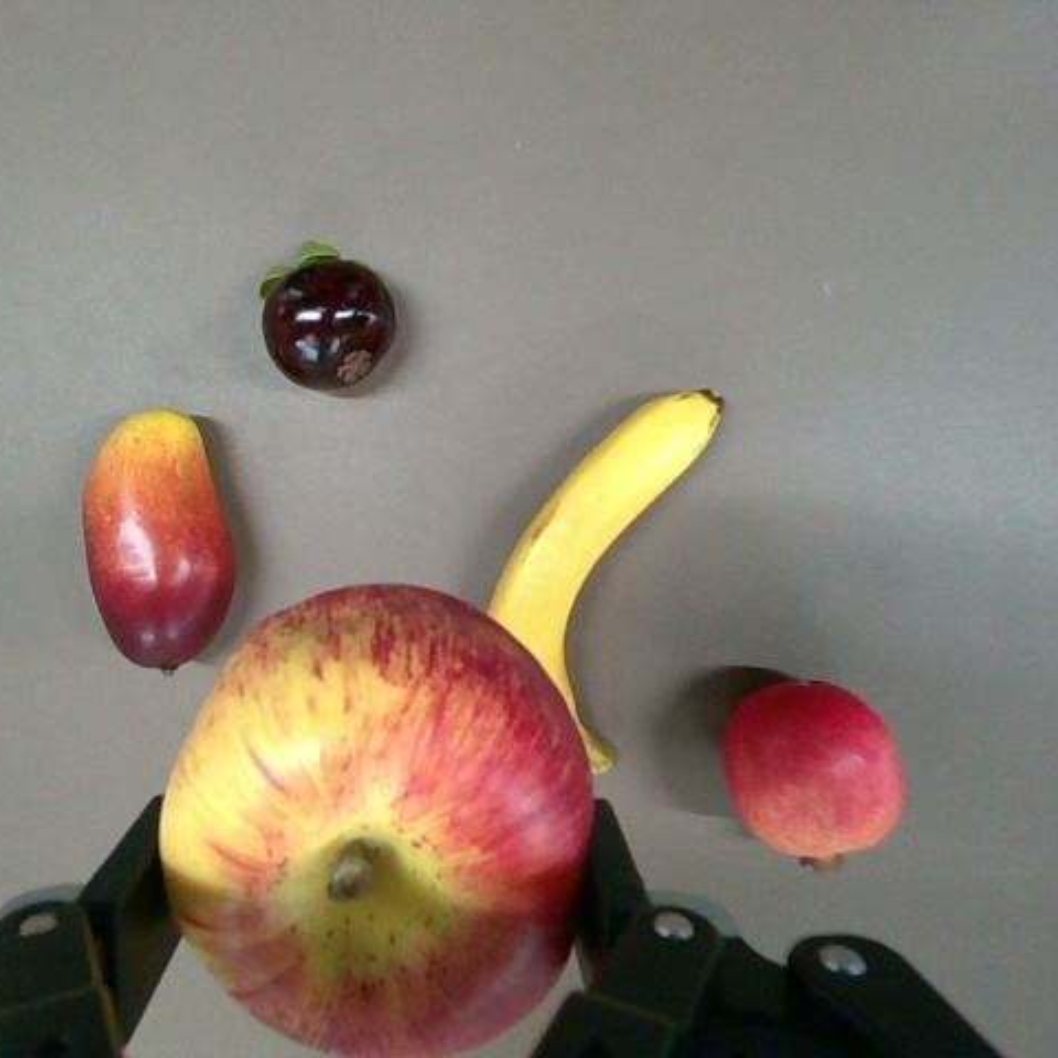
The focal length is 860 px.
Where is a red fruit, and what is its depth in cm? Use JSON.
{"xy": [814, 776], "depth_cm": 36.0}
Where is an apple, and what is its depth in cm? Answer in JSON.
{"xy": [378, 803], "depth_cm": 12.2}
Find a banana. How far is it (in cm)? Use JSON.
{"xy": [638, 461], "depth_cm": 38.5}
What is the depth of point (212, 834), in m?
0.124
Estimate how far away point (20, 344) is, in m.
0.430
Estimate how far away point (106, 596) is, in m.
0.386
